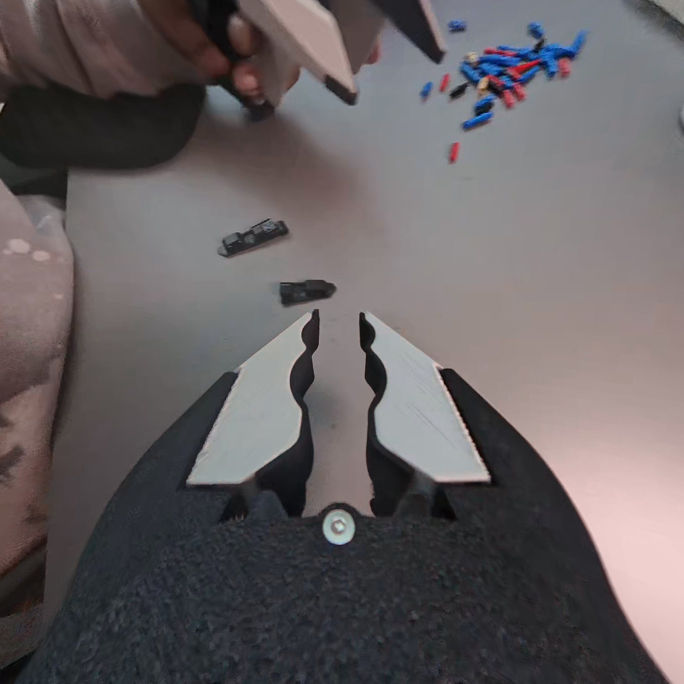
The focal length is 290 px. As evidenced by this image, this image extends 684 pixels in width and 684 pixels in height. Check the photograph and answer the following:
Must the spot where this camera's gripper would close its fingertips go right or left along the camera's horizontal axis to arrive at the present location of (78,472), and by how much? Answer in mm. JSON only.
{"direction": "left", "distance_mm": 164}

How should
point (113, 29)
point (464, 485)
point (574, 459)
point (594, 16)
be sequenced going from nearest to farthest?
1. point (464, 485)
2. point (574, 459)
3. point (113, 29)
4. point (594, 16)

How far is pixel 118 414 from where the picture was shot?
18.8 cm

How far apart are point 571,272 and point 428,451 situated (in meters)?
0.198

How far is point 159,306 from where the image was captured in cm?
20.7

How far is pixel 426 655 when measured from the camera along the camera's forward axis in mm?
38

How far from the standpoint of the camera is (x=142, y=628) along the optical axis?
0.041 m

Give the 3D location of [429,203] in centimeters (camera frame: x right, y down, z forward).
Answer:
(6.6, -10.4, 21.6)

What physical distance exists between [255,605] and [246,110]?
0.327 metres

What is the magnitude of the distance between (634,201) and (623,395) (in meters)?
0.144

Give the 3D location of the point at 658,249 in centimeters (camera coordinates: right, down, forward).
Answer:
(21.5, -6.3, 19.5)

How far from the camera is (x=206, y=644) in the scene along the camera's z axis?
3.9cm

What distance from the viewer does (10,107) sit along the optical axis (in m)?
0.241

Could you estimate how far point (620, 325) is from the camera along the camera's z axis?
0.184 metres

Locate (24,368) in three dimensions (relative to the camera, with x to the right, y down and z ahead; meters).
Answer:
(-0.183, 0.015, 0.165)

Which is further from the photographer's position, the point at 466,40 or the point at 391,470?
the point at 466,40

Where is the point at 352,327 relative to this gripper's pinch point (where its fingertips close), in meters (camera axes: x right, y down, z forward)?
(0.007, 0.004, 0.042)

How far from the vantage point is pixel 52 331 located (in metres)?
0.180

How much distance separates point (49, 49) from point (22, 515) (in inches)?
12.71

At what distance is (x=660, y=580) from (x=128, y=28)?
0.459 metres

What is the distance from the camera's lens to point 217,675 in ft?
0.121

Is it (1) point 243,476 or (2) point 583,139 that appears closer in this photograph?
(1) point 243,476

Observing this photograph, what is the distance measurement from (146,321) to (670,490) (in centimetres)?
33.7

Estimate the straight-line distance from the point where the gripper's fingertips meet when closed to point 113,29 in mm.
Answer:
259

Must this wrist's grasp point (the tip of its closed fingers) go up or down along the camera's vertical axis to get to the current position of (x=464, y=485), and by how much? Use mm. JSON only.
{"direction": "down", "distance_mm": 46}

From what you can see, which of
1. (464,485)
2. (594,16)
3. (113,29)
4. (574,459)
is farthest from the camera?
(594,16)

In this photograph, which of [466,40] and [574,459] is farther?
[466,40]
